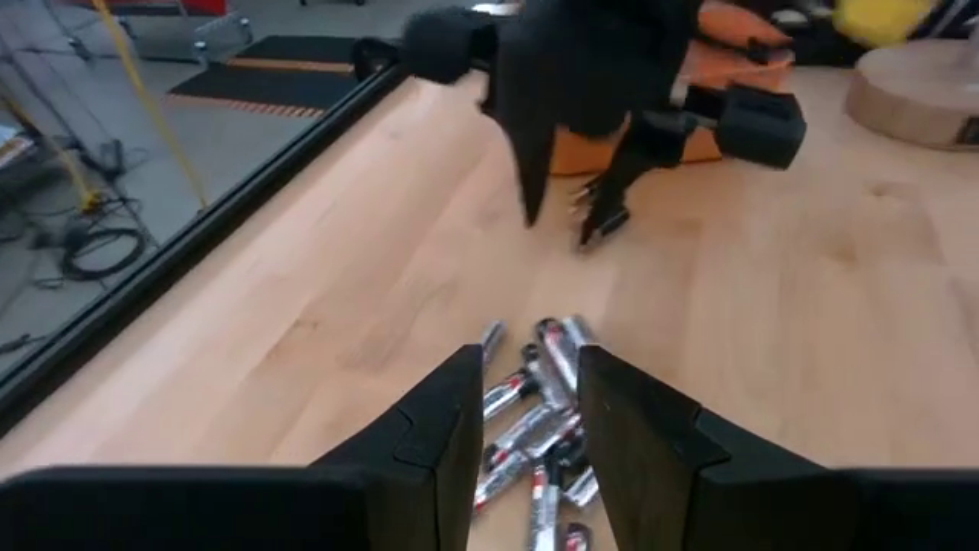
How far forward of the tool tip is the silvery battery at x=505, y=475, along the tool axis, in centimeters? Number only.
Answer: 8.4
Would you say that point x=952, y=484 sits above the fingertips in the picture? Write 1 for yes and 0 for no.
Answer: 0
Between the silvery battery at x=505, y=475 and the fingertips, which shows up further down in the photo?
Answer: the silvery battery at x=505, y=475
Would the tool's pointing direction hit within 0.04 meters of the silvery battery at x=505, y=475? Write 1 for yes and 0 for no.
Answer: 0
